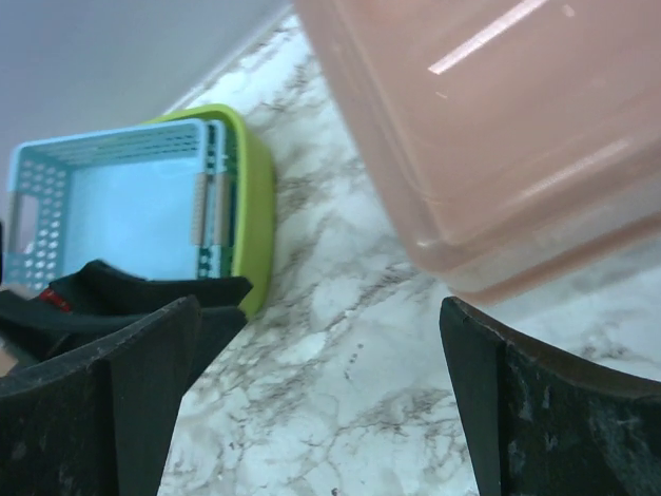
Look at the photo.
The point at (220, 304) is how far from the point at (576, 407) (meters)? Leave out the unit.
0.280
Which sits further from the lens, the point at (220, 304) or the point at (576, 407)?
point at (220, 304)
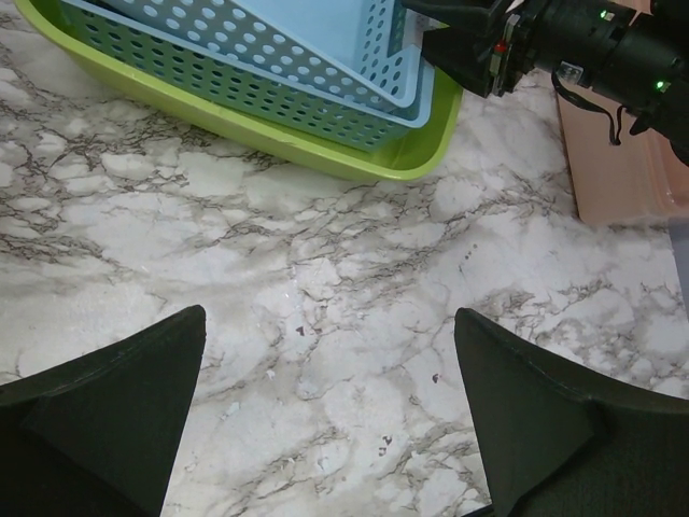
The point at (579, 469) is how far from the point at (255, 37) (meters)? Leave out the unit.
0.309
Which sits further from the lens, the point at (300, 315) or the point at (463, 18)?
point at (300, 315)
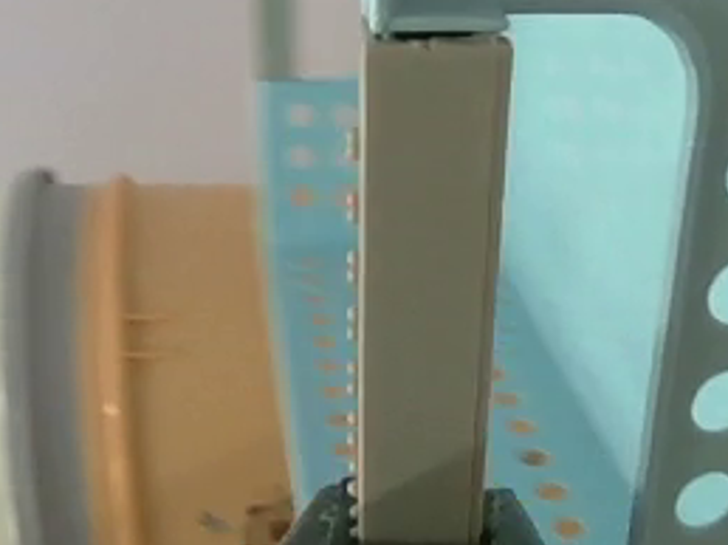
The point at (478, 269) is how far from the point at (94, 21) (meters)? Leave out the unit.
0.739
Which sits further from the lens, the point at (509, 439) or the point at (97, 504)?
point at (97, 504)
